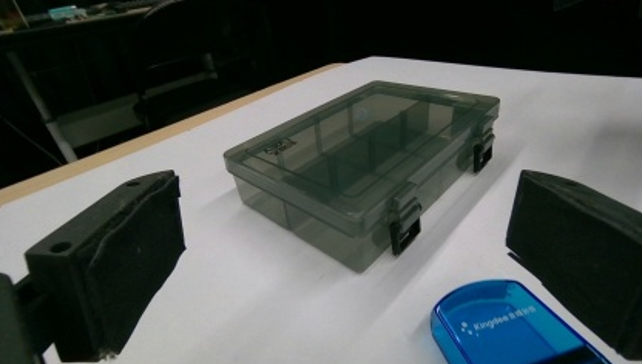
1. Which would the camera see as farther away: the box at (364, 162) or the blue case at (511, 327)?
the box
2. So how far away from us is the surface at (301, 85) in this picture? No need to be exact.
532mm
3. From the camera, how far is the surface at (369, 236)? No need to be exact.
189mm
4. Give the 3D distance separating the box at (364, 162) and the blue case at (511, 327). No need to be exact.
161mm
